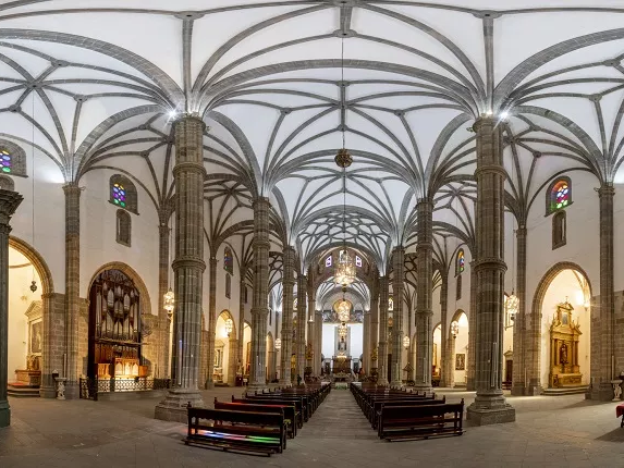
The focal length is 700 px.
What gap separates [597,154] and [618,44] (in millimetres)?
7706

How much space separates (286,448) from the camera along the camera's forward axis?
43.2 feet

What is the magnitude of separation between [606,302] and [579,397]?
4.18m

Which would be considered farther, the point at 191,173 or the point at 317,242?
the point at 317,242

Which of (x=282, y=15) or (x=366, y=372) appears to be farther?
(x=366, y=372)

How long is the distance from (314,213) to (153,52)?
2203cm

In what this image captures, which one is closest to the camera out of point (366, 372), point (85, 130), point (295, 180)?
point (85, 130)

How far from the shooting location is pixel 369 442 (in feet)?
46.4

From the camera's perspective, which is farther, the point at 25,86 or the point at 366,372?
the point at 366,372

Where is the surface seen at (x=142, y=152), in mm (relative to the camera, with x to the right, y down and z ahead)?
(-7330, -3503, 30560)

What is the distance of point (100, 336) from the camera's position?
30.1 metres

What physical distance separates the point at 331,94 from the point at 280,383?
17.8 m

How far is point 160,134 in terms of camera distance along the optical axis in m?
28.9

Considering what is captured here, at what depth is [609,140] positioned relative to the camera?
2601 cm

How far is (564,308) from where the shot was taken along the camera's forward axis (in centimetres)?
3365

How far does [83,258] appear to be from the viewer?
29125 mm

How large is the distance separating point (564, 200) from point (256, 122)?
547 inches

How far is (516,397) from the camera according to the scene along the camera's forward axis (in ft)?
98.4

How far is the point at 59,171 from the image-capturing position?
1098 inches

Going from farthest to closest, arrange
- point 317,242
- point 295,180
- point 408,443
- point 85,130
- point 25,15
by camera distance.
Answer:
point 317,242 > point 295,180 > point 85,130 > point 25,15 > point 408,443

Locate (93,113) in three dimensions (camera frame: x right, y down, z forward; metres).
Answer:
(-8.02, -4.41, 26.00)

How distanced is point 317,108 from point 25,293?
1591 centimetres

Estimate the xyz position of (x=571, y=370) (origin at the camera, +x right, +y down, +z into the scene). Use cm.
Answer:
(1253, 661, 3371)
